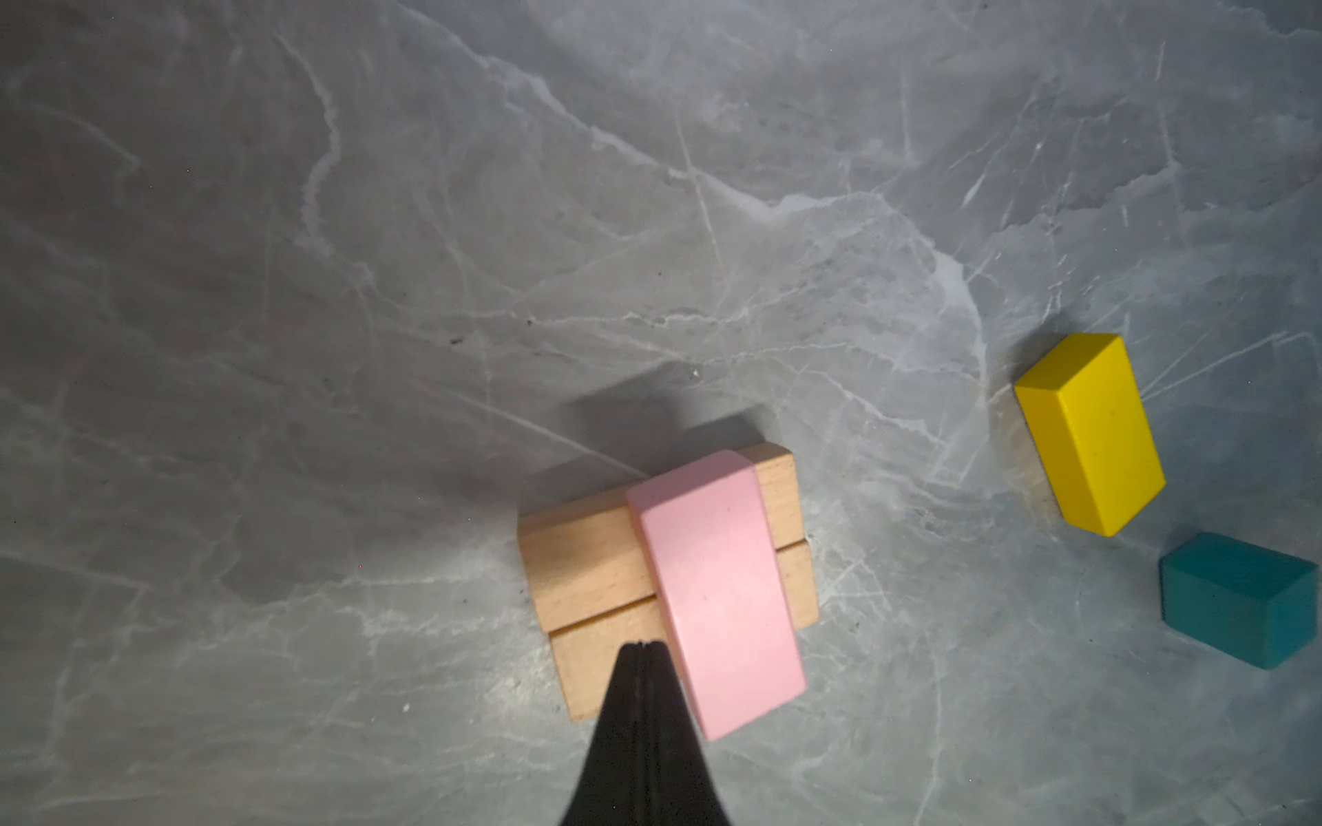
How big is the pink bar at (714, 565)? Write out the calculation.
Real size ≈ 6.2 cm
Opposite edges: (685, 465), (759, 716)
Size in pixels = √((759 - 685)² + (716 - 465)²) = 262 px
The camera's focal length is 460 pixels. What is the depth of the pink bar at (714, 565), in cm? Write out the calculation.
Depth = focal length · real size / size in pixels = 460 · 6.2 / 262 = 10.9 cm
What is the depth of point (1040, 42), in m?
0.144
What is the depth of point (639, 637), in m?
0.122
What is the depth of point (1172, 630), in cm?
20.3
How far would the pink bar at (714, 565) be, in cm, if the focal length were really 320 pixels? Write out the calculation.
Depth = focal length · real size / size in pixels = 320 · 6.2 / 262 = 7.6 cm
